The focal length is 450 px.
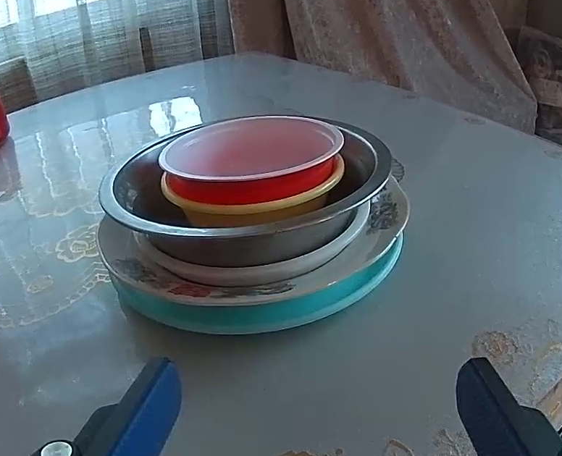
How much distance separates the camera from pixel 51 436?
0.187 m

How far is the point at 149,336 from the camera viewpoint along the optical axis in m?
0.248

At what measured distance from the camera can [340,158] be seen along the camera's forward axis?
0.278m

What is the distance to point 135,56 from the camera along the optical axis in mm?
1157

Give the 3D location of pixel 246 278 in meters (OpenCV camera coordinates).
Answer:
(-0.018, 0.025, 0.224)

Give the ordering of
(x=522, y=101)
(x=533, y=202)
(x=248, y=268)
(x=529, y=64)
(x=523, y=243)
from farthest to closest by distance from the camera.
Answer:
(x=529, y=64)
(x=522, y=101)
(x=533, y=202)
(x=523, y=243)
(x=248, y=268)

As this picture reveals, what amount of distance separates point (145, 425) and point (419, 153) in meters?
0.411

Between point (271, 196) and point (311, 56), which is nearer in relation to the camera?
point (271, 196)

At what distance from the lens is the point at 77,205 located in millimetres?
401

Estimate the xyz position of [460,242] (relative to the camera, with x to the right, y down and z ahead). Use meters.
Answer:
(0.130, 0.010, 0.303)

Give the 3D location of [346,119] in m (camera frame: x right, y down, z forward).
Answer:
(0.080, -0.135, 0.539)

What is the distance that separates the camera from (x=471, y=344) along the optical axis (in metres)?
0.222

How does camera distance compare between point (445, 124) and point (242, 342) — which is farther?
point (445, 124)

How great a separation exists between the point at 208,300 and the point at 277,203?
64 mm

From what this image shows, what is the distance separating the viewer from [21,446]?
0.181 m

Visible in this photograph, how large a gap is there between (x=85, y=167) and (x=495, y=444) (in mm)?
505

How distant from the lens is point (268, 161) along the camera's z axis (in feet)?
0.894

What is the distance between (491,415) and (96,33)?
125.6 centimetres

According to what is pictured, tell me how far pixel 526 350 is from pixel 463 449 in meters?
0.076

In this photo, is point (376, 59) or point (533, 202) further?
point (376, 59)

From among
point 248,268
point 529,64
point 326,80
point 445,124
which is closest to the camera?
point 248,268

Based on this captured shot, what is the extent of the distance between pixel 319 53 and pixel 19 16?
2.749ft

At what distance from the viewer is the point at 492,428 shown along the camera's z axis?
0.261 ft
